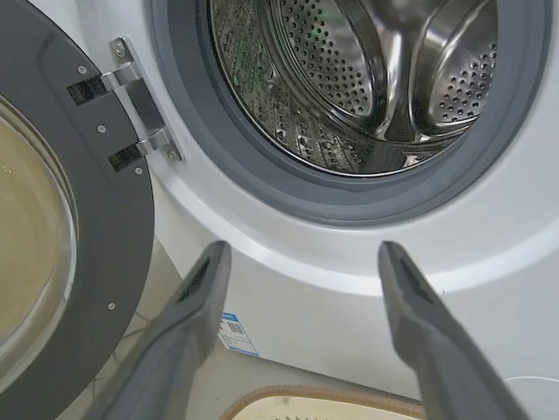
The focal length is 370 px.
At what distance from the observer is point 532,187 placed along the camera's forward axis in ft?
0.907

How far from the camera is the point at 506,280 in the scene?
1.022ft

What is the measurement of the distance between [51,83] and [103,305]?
23.1cm

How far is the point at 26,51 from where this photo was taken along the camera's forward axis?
13.19 inches

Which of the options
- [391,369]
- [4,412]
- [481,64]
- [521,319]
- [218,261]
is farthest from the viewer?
[481,64]

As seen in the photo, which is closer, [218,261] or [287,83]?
[218,261]

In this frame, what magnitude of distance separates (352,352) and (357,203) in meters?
0.227

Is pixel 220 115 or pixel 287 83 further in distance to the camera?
pixel 287 83

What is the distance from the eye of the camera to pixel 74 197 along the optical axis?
37.9 cm

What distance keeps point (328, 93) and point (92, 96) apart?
0.461m

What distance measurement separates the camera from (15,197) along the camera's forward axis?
34.7 cm

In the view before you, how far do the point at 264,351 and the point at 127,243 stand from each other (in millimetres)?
310

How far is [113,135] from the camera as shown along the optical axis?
0.399 m

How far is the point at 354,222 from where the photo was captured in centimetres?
38.6

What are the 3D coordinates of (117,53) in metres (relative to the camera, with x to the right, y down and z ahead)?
(-0.168, -0.163, 0.402)

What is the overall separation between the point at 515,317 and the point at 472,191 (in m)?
0.132

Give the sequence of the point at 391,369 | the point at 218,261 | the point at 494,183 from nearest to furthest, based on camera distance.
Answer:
the point at 218,261
the point at 494,183
the point at 391,369

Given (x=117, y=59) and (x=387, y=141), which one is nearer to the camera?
(x=117, y=59)

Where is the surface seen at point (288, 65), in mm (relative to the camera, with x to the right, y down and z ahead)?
(18, -277, 731)

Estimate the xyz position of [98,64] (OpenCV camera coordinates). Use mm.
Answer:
(-191, -154, 407)

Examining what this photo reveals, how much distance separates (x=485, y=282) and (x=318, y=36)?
0.534m

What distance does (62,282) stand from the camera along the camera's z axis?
385 mm

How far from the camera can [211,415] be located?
0.609 metres
